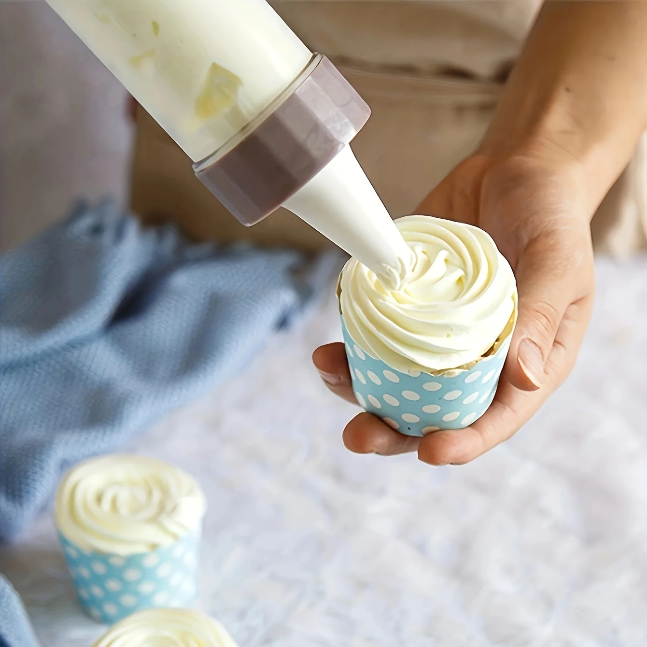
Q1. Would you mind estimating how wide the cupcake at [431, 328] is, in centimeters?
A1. About 6.3 centimeters, judging by the image.

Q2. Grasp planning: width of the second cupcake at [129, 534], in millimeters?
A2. 63 millimeters wide.

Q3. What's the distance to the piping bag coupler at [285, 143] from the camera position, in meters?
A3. It's 0.353 meters away.

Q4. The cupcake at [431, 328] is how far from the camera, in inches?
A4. Roughly 17.4 inches.

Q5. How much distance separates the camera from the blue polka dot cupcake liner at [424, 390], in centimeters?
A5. 45.8 centimeters, roughly.

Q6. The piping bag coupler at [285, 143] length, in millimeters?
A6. Around 49 millimeters long.

